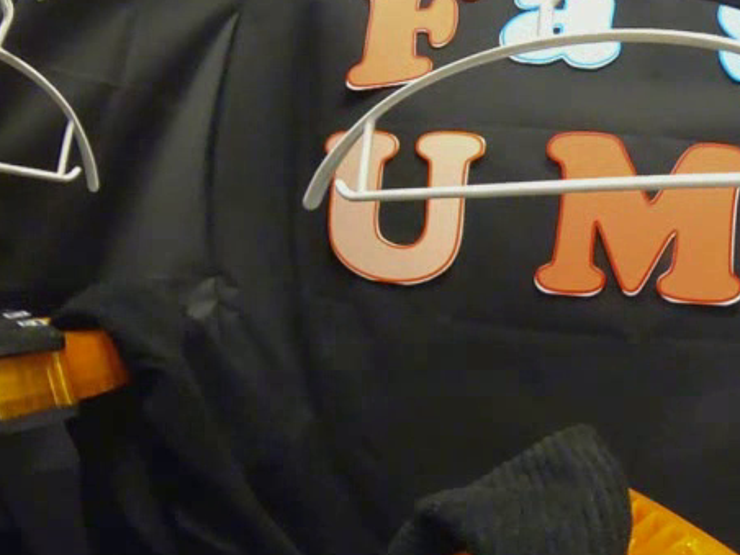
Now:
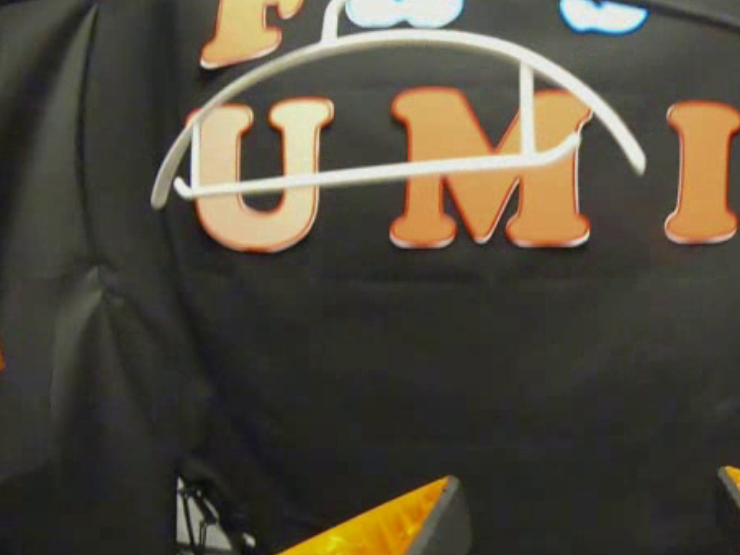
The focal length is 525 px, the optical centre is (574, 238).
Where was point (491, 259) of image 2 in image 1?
[637, 314]
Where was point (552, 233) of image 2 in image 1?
[704, 291]
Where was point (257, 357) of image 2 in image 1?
[373, 392]
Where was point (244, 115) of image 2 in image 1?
[390, 142]
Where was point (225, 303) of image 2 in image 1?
[345, 335]
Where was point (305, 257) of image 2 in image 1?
[438, 295]
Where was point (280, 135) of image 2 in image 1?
[427, 166]
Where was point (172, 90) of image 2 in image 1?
[313, 111]
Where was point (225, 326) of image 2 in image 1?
[342, 356]
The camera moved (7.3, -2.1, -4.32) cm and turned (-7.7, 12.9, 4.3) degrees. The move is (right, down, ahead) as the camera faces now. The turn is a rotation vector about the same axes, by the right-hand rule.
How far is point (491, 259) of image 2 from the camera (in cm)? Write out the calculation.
In image 1: (637, 314)
Lens distortion: too large to triangulate
Estimated depth: about 102.7 cm
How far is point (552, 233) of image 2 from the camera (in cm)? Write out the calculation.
In image 1: (704, 291)
Lens distortion: too large to triangulate
Estimated depth: about 105.0 cm
